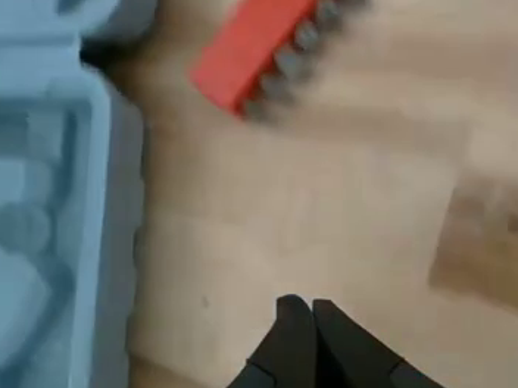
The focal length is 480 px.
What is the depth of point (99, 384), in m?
0.134
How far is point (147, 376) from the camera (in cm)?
15.2
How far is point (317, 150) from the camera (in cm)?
13.0
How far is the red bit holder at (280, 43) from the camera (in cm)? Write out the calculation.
Actual span ~ 2.4 cm
Edge pixels: (240, 3), (311, 60)
Apparent span = sqrt((311 - 240)**2 + (60 - 3)**2) = 91 px
Distance from the camera = focal length * actual span / apparent span = 480 * 2.4 / 91 = 12.7 cm
